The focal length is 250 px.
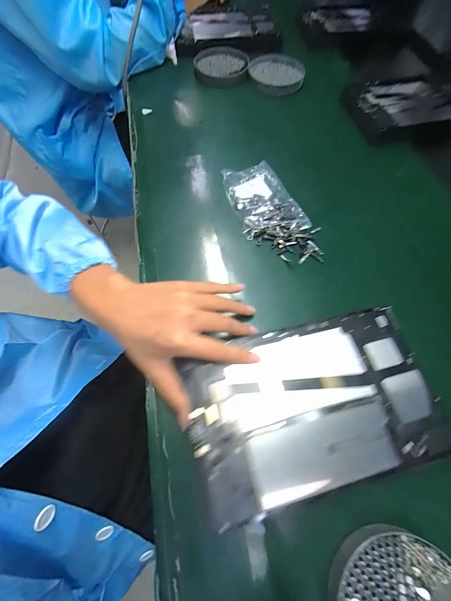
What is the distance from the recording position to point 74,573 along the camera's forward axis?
29.7cm

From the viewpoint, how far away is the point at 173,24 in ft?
1.77

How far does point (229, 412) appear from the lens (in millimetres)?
234

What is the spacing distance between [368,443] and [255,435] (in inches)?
4.04

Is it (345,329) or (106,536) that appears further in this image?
(106,536)

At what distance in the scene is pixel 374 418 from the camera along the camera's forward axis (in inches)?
9.24

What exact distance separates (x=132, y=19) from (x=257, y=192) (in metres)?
0.47

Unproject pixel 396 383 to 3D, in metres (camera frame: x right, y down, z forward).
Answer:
(0.173, 0.084, 0.252)

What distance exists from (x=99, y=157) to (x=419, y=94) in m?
0.77

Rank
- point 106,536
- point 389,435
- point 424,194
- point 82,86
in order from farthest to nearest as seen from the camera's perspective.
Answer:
1. point 82,86
2. point 424,194
3. point 106,536
4. point 389,435

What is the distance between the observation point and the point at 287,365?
255mm

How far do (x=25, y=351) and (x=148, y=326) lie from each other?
202 mm

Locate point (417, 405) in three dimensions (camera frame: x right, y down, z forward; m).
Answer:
(0.188, 0.103, 0.244)

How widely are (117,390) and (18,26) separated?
685 millimetres

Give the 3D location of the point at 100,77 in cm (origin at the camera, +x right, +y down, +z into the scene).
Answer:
(-25.0, -44.7, 49.9)

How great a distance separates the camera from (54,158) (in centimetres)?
62.8

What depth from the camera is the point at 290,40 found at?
58.9 centimetres

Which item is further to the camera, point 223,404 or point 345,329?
point 345,329

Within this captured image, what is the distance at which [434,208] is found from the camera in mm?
365

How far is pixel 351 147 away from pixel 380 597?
0.55 metres

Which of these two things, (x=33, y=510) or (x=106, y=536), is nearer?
(x=33, y=510)

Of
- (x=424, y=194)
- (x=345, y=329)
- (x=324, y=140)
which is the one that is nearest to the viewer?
(x=345, y=329)

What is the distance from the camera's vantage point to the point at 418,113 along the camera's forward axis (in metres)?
0.50
